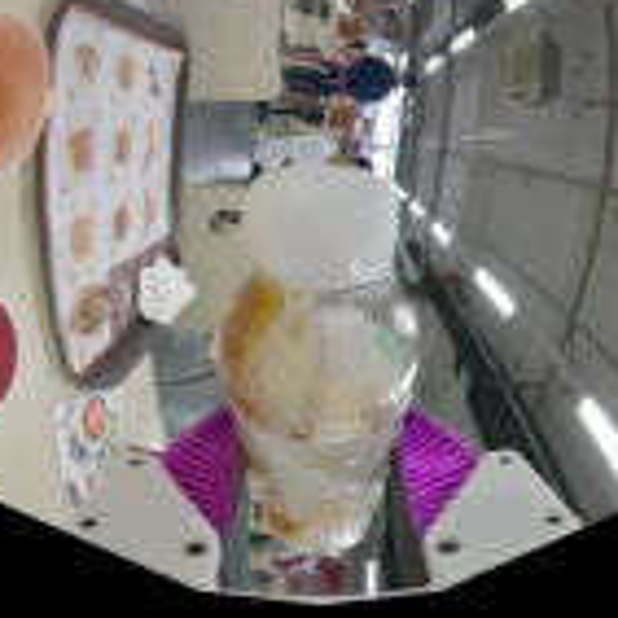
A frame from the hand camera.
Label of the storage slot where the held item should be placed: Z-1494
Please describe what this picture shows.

A gripper with purple ribbed fingers holds a clear, capped bottle in an indoor space, beside a tray lined with a sheet of printed food pictures, and the view is turned on its side.

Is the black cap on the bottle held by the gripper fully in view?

The cap on the bottle is in view, but it is white rather than black.

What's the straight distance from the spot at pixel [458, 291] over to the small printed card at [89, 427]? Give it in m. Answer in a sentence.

It's about 6.94 metres.

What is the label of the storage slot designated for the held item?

The designated storage slot is labelled Z-1494.

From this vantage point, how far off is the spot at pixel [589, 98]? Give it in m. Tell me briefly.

Close to 2.77 metres.

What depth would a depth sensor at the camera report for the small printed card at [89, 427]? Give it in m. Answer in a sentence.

That's 0.38 metres.

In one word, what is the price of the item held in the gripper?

Unknown.

